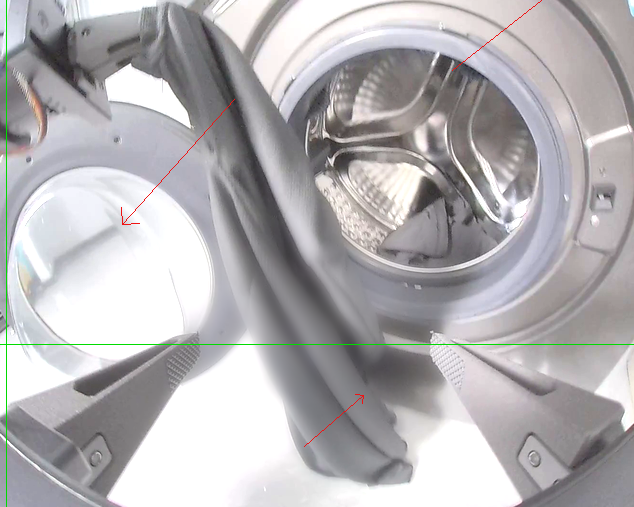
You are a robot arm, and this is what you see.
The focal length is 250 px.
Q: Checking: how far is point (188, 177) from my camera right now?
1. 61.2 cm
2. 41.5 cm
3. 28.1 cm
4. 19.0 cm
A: 3
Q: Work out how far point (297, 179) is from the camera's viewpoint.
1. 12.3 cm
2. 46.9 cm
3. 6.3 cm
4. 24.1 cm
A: 1
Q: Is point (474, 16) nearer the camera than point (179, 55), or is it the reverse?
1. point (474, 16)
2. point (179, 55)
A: 2
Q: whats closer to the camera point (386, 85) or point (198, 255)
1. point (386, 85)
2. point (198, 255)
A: 2
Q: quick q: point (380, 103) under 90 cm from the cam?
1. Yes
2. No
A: 1
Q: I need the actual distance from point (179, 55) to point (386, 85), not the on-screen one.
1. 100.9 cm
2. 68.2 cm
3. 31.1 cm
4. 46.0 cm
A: 4
